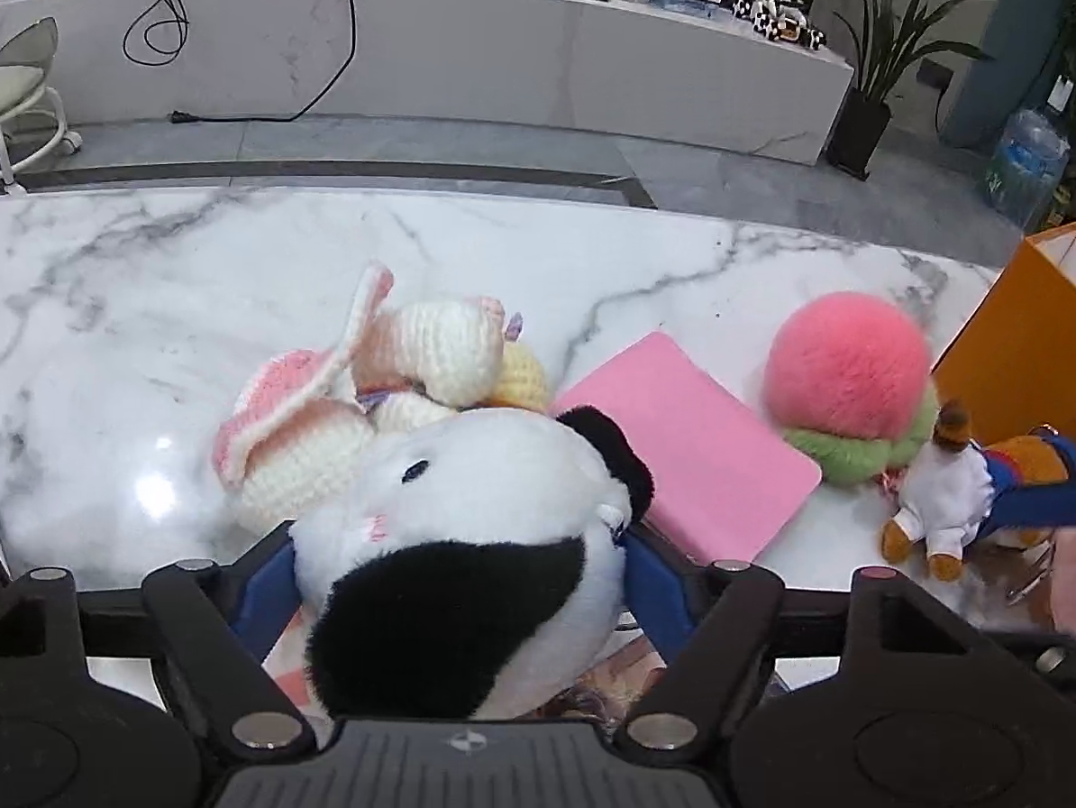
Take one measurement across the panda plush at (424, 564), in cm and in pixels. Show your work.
True size ~ 6.3 cm
Edges: (295, 566), (623, 562)
Apparent size = sqrt((623 - 295)**2 + (566 - 562)**2) = 328 px
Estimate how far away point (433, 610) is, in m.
0.11
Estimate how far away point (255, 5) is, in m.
1.10
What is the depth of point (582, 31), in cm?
125.3
